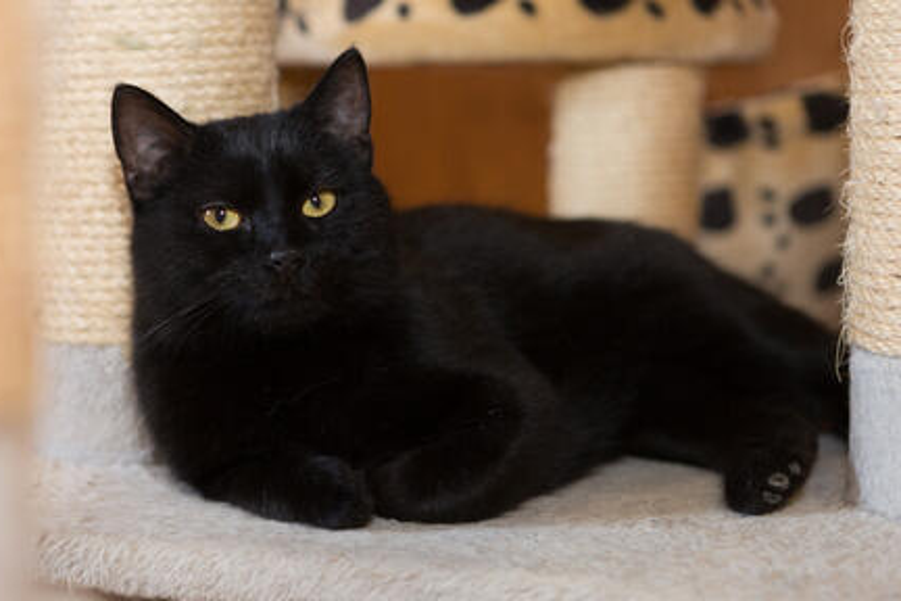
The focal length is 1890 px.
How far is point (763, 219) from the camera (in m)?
1.066
